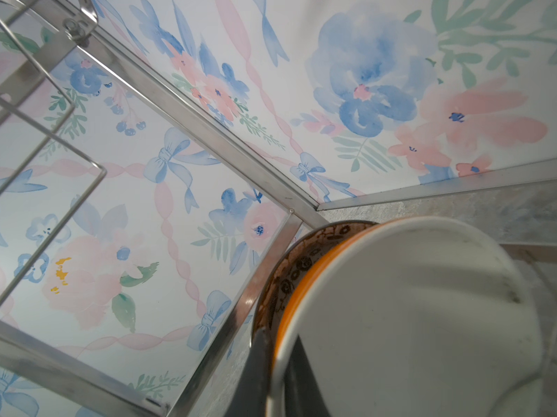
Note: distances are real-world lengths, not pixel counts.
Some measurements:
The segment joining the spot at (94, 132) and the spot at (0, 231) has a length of 10.5 inches.
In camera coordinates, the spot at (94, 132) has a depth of 21.7 inches.
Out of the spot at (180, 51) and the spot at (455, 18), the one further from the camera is the spot at (180, 51).
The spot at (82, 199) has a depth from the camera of 20.8 inches.
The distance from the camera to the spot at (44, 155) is 20.3 inches.
